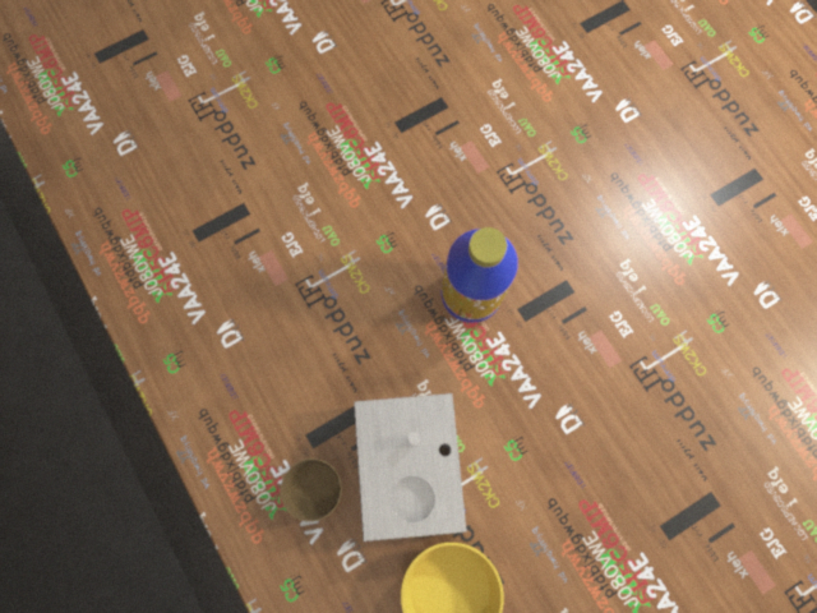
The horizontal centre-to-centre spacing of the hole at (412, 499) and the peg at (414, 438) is 0.051 m.
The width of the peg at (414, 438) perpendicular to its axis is 0.010 m.
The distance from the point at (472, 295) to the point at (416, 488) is 0.180 m.
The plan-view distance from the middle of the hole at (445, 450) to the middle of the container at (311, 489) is 0.124 m.
